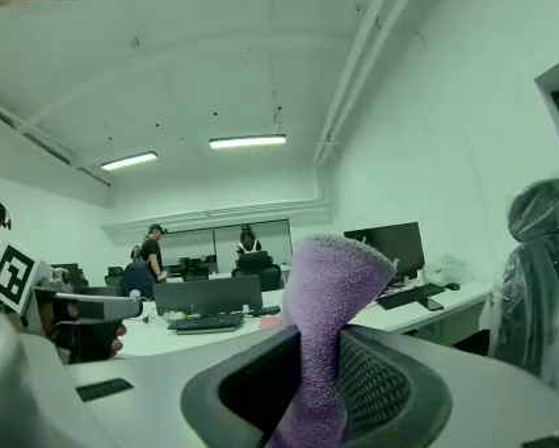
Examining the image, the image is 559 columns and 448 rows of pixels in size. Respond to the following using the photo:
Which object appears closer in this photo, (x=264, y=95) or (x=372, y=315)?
(x=372, y=315)

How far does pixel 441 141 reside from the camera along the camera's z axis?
112.2 cm

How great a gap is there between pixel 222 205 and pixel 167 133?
5.934 ft

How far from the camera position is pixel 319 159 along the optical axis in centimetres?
390.5

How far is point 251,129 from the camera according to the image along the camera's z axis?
355.1 cm

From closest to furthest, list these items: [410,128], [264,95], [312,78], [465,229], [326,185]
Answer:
[465,229] → [410,128] → [312,78] → [264,95] → [326,185]

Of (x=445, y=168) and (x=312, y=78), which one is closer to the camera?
(x=445, y=168)

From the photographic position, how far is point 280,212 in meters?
4.437

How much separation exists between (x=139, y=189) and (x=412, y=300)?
5.682m

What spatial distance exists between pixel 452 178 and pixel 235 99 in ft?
9.963

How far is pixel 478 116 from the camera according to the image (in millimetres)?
755

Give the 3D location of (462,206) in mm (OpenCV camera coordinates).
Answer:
(1250, -127, 1015)

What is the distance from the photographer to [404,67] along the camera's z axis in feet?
4.404

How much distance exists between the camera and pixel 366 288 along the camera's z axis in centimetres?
9.3

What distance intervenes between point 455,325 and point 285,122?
3731mm

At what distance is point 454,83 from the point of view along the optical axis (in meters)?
0.863

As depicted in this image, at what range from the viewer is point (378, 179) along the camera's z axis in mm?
2228

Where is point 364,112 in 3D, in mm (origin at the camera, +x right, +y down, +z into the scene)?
(1105, -1553, 2350)

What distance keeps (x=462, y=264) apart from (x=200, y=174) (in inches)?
190.05

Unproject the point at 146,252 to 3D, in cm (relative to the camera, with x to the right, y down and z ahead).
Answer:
(-174.3, 36.2, 243.0)

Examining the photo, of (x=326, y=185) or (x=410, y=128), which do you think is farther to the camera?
(x=326, y=185)

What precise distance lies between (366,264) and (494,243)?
1.403 meters

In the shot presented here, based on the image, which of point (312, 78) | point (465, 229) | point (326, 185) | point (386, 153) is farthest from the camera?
point (326, 185)
